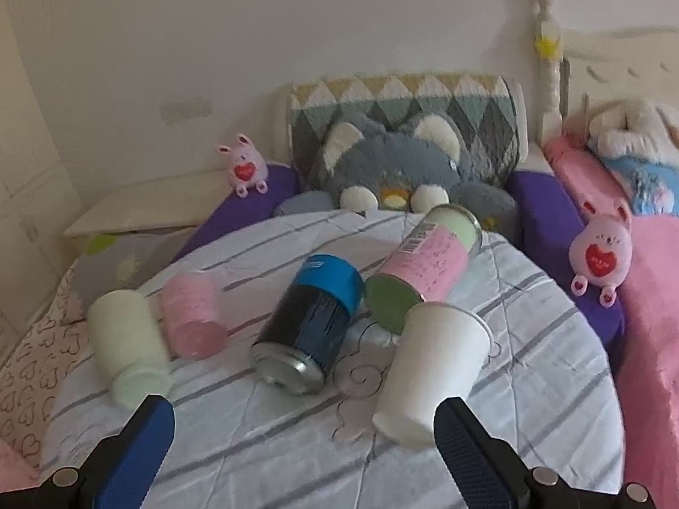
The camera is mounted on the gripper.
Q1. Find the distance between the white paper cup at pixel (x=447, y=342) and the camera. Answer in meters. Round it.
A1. 0.24

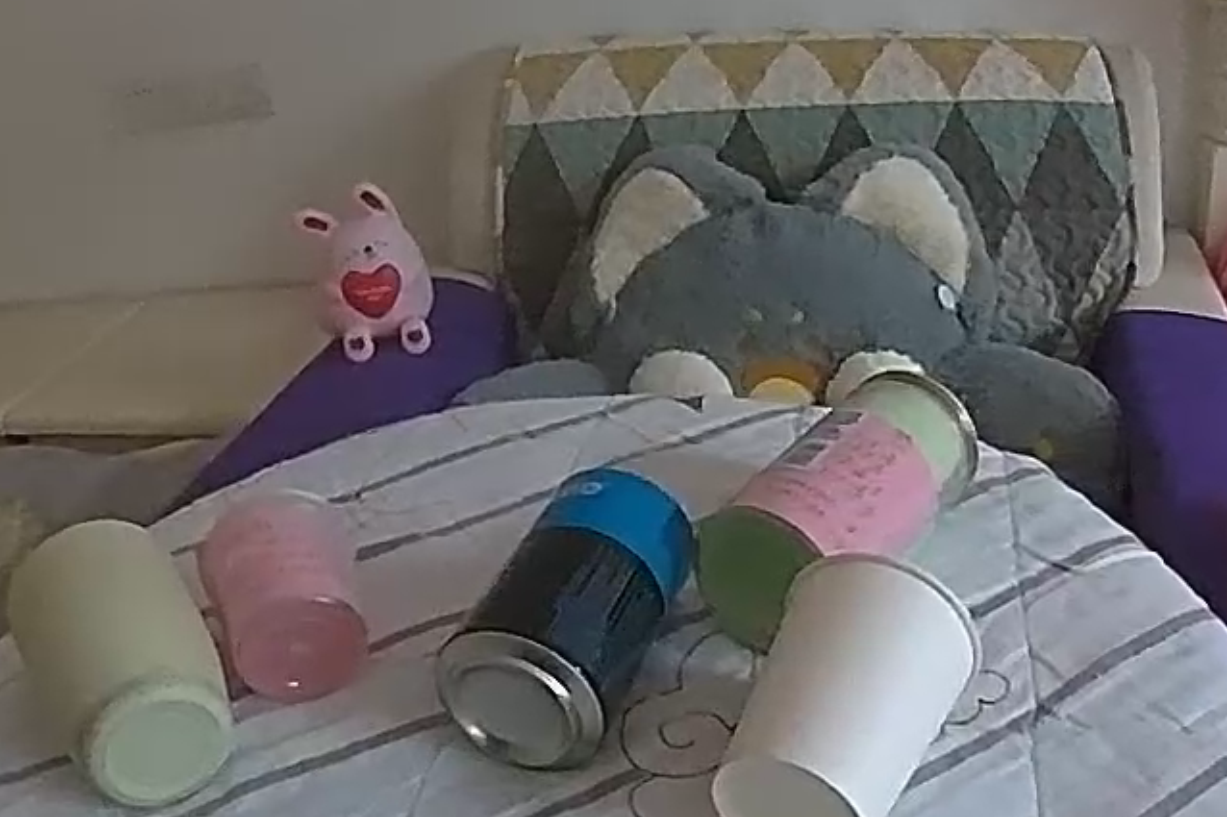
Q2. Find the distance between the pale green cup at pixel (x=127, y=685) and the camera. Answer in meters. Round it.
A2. 0.41

